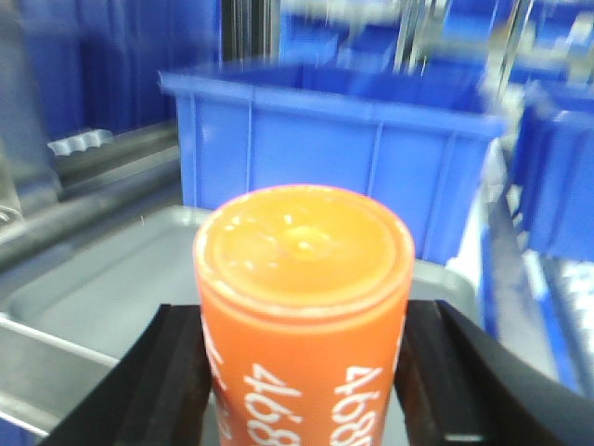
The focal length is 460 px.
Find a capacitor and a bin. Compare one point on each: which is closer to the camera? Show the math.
Capacitor: at (304, 280), depth ~ 8.3 cm
Bin: at (325, 148), depth ~ 47.5 cm
Depths: 8.3 < 47.5
Answer: capacitor
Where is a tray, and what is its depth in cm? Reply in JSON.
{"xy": [92, 280], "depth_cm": 41.8}
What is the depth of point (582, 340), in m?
0.420
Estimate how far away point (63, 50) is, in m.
0.767
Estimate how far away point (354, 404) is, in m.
0.089
